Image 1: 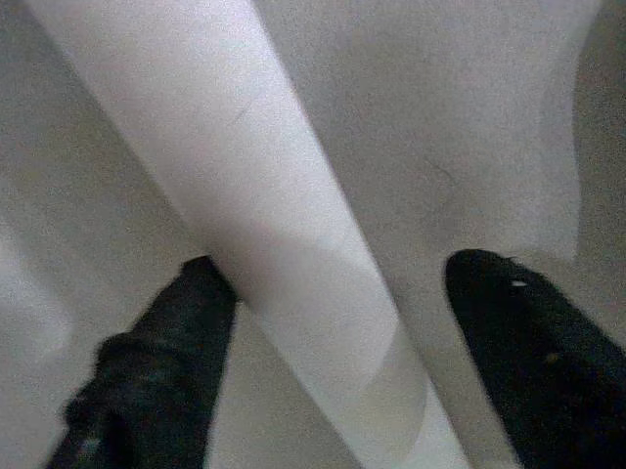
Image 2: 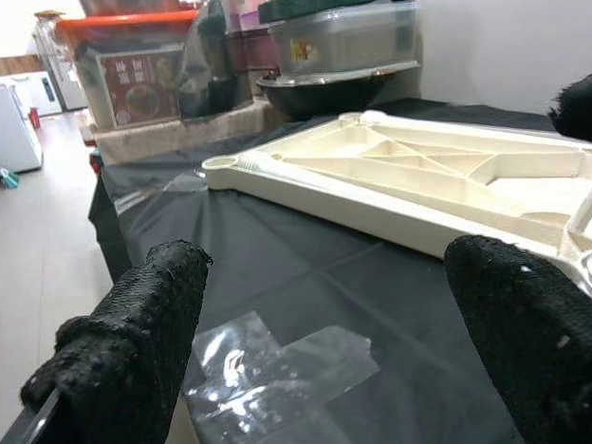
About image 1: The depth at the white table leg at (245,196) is 7 centimeters.
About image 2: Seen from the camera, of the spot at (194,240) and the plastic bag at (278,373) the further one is the spot at (194,240).
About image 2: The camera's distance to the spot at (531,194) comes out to 43 centimeters.
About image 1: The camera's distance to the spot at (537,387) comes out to 7 centimeters.
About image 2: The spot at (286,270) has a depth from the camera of 35 centimeters.
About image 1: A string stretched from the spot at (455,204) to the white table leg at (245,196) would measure 6 centimeters.
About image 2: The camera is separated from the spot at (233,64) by 113 centimeters.
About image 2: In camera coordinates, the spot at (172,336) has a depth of 7 centimeters.
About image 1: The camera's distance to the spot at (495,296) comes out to 8 centimeters.
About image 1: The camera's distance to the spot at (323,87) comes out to 9 centimeters.
